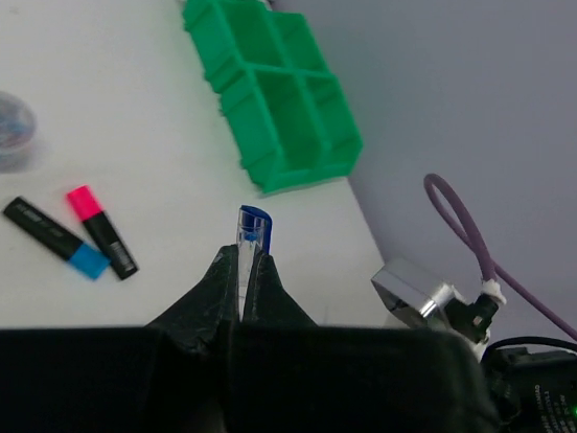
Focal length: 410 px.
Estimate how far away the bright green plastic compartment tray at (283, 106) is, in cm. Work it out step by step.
Real span ~ 32.8 cm
Edge pixels: (238, 0), (314, 182)
Span in pixels = sqrt((314 - 238)**2 + (182 - 0)**2) = 197 px
Distance = focal length * real span / span in pixels = 410 * 32.8 / 197 = 68.3 cm
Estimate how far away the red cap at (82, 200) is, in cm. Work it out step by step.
Real span ~ 3.3 cm
Edge pixels: (75, 188), (92, 216)
Span in pixels = sqrt((92 - 75)**2 + (216 - 188)**2) = 33 px
Distance = focal length * real span / span in pixels = 410 * 3.3 / 33 = 41.0 cm
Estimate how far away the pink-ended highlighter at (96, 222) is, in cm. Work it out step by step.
Real span ~ 10.4 cm
Edge pixels: (75, 188), (129, 275)
Span in pixels = sqrt((129 - 75)**2 + (275 - 188)**2) = 102 px
Distance = focal length * real span / span in pixels = 410 * 10.4 / 102 = 41.8 cm
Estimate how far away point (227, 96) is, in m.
0.612
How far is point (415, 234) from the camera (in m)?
0.785
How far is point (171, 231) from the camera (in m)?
0.492
